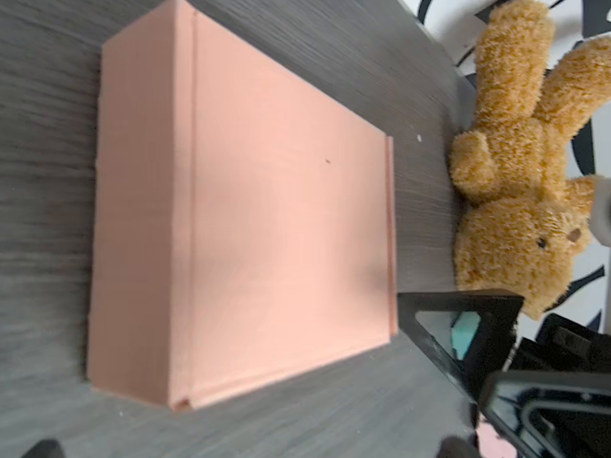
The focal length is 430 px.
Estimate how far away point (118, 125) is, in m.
0.133
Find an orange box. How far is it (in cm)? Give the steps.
Location: (245, 247)
Edges: (239, 394), (256, 49)
Span in the image = sqrt((256 - 239)**2 + (394 - 49)**2) = 345 px
Physical span ~ 10.3 cm
Distance from the camera = focal length * physical span / span in the image = 430 * 10.3 / 345 = 12.8 cm
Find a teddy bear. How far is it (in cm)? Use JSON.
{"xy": [522, 231], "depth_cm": 43.8}
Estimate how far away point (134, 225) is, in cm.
12.3
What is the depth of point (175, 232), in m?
0.113
